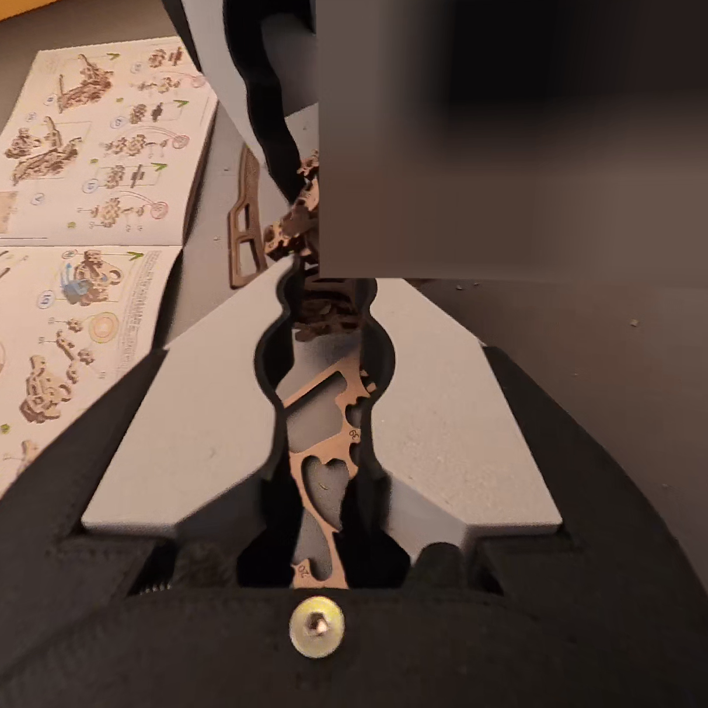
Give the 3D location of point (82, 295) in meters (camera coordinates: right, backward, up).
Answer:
(-0.133, -0.220, 0.030)

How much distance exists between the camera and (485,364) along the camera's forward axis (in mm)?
93

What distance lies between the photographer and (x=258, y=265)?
15.9 centimetres

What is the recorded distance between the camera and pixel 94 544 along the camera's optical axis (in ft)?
0.210

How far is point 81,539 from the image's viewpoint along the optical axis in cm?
6.5

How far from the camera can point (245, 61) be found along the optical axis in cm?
15.2

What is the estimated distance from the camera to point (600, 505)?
7.1 centimetres

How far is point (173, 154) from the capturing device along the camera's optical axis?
243 mm

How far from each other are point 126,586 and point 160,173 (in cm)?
23.3

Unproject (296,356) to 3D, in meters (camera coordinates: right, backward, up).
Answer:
(-0.026, -0.205, 0.001)

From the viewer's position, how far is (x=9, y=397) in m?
0.215

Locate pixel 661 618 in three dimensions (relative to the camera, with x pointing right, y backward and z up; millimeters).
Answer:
(35, -60, -30)

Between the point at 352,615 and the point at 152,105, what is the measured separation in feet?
0.969

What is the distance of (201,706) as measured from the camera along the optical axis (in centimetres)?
4.8
